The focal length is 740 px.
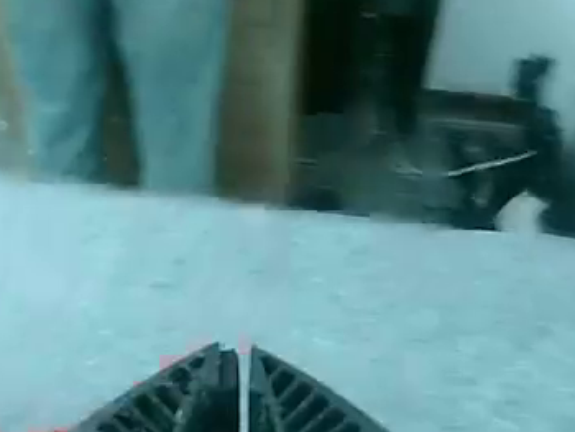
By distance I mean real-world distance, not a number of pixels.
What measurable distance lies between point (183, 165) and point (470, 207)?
2.132 ft

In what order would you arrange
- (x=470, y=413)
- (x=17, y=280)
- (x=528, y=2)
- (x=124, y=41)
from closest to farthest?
(x=470, y=413), (x=17, y=280), (x=124, y=41), (x=528, y=2)

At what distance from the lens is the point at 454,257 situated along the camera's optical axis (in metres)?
0.534

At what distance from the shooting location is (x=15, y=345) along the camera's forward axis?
0.476m

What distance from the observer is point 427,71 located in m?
1.773

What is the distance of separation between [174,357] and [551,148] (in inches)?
46.96

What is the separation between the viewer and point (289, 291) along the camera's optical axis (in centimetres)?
51.0

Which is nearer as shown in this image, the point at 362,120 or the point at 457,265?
the point at 457,265

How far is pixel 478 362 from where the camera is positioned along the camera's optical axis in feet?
1.548

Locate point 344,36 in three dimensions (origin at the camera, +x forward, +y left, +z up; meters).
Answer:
(1.632, -0.123, 0.388)

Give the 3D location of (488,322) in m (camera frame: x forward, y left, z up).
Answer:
(0.493, -0.133, -0.071)

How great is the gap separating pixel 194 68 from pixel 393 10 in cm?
68.8

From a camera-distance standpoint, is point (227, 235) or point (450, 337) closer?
point (450, 337)

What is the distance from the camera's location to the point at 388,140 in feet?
5.524

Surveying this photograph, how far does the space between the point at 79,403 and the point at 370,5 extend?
4.259 ft

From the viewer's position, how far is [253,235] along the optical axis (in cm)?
54.6

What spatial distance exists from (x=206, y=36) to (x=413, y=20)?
716mm

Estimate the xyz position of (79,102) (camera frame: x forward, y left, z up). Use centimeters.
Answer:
(111.2, 30.8, 16.8)

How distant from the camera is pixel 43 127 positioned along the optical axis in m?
1.135

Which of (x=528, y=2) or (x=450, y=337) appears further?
(x=528, y=2)

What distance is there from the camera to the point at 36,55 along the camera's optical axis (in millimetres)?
1048

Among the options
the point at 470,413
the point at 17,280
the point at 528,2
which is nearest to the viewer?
the point at 470,413

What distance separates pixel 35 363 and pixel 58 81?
2.282 feet
